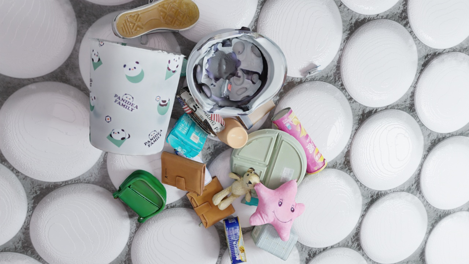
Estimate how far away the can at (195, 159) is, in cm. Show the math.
Opposite edges: (174, 149), (206, 185)
Real size ≈ 14.0 cm
Size in pixels = √((206 − 174)² + (185 − 149)²) = 48 px
Focal length ≈ 340 px
Depth = focal length × real size ÷ size in pixels = 340 × 14.0 ÷ 48 = 99.2 cm
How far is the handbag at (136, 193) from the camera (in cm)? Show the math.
Opposite edges: (125, 178), (159, 212)
Real size ≈ 13.7 cm
Size in pixels = √((159 − 125)² + (212 − 178)²) = 48 px
Depth = focal length × real size ÷ size in pixels = 340 × 13.7 ÷ 48 = 97.0 cm
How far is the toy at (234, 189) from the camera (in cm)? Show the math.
Opposite edges: (212, 197), (260, 182)
Real size ≈ 14.8 cm
Size in pixels = √((260 − 212)² + (197 − 182)²) = 50 px
Depth = focal length × real size ÷ size in pixels = 340 × 14.8 ÷ 50 = 100.6 cm
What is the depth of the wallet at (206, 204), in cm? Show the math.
Opposite edges: (212, 177), (233, 213)
Real size ≈ 12.5 cm
Size in pixels = √((233 − 212)² + (213 − 177)²) = 42 px
Depth = focal length × real size ÷ size in pixels = 340 × 12.5 ÷ 42 = 101.2 cm
